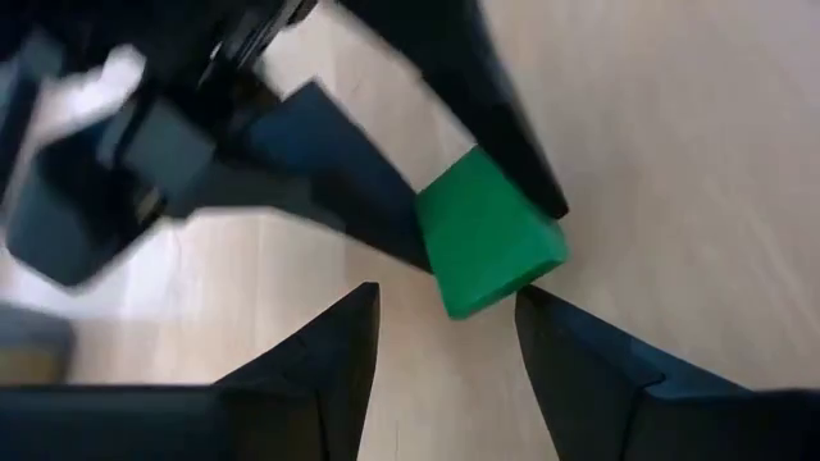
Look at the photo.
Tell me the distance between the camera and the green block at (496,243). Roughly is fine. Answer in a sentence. The green block at (496,243) lies at roughly 10 cm from the camera.
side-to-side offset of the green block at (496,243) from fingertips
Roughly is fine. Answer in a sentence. Centering the tool tip on the green block at (496,243) calls for a sideways translation of 1 cm to the right.
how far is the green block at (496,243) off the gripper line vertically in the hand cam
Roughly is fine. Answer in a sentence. The up/down offset of the green block at (496,243) from the tool axis, in the gripper's frame, is 2 cm up.
